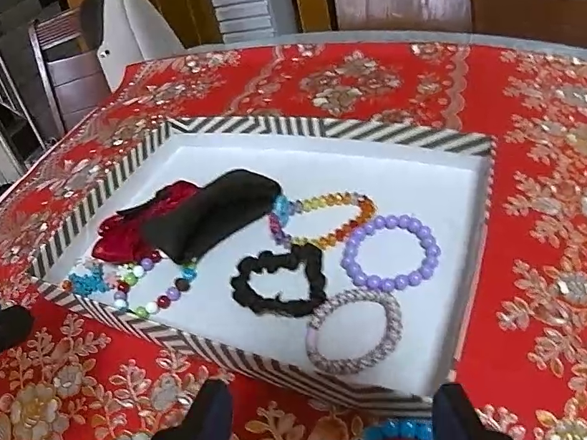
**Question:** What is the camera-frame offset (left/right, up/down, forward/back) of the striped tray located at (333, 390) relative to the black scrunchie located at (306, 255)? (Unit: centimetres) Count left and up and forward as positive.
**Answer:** -1.8, -7.2, -8.0

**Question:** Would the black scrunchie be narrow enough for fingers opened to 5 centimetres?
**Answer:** nope

